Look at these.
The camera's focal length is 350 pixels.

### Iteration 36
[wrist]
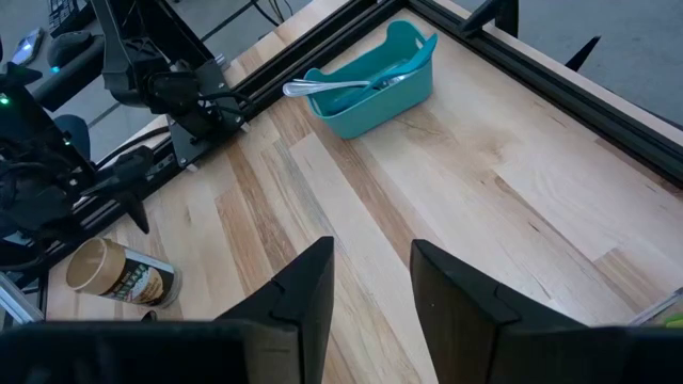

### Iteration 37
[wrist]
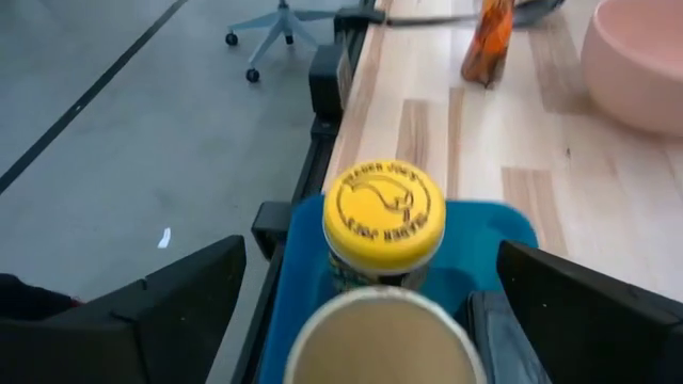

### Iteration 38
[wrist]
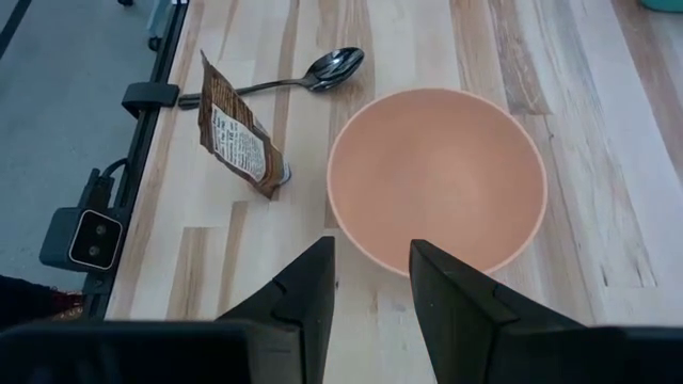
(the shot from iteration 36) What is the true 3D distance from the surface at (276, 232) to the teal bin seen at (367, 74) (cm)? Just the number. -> 24.3
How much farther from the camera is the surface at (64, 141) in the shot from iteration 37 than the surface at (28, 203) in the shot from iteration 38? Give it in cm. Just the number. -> 24.4
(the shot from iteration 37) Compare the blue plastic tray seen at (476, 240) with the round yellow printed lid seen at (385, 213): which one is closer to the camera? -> round yellow printed lid
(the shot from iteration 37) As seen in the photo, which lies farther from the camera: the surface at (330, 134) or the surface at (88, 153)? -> surface at (88, 153)
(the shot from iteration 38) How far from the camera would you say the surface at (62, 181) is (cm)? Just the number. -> 133.4
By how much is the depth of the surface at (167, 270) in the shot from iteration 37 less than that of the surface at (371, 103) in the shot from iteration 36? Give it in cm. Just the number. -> 32.3
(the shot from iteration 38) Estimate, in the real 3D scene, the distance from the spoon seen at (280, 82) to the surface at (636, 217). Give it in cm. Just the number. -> 35.4
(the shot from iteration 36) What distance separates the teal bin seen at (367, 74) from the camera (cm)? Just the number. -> 46.7
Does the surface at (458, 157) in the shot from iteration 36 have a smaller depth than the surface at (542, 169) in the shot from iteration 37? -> no
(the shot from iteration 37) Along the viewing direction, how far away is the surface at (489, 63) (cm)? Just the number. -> 32.9
